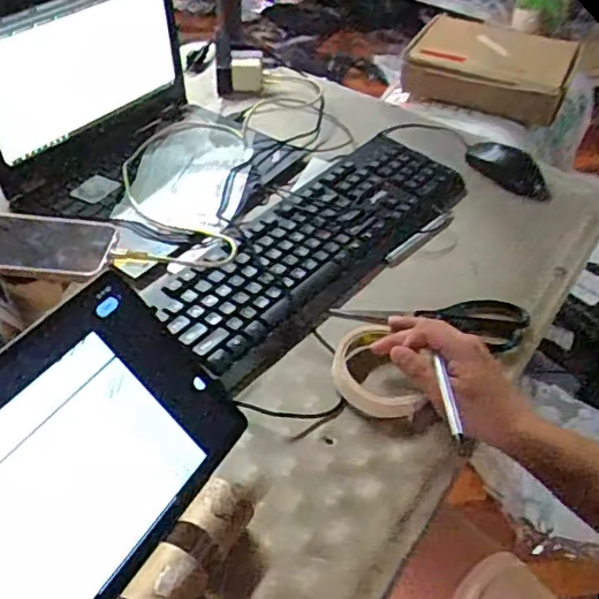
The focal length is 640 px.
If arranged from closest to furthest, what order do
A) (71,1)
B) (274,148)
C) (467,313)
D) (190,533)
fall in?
(190,533) < (467,313) < (71,1) < (274,148)

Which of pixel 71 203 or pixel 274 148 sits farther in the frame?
pixel 274 148

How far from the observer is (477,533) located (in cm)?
129.7

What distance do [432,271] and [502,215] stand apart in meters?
0.151

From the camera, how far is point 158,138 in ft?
2.845

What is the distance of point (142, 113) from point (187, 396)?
0.536 metres

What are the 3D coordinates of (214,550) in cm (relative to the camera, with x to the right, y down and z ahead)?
(-6.0, 17.8, 45.4)

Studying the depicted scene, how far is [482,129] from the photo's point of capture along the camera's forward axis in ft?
3.587

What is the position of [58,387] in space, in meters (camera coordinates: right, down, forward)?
(-0.169, 0.062, 0.446)

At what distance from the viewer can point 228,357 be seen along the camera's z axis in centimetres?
59.0

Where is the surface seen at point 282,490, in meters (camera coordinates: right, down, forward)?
(-0.013, 0.152, 0.507)

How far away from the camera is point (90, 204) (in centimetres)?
78.2

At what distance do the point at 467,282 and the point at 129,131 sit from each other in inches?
19.50

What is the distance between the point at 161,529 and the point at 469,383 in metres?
0.260

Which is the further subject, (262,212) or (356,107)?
(356,107)

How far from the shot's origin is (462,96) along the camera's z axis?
109.0cm

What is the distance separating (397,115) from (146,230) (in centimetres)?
43.6

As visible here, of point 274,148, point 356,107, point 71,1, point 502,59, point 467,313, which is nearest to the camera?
point 467,313

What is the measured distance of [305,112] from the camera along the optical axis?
0.938 m

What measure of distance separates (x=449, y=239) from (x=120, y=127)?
46.6 centimetres

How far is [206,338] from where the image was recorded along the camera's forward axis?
0.598 metres

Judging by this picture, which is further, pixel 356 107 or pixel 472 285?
pixel 356 107

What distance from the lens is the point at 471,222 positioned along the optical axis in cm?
77.6
